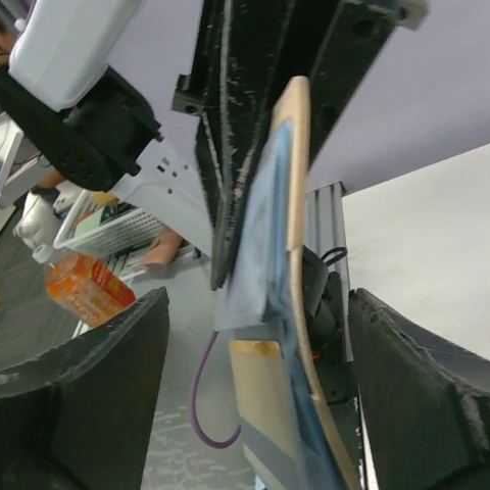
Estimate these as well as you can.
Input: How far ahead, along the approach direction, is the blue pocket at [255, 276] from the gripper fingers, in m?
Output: Around 0.007m.
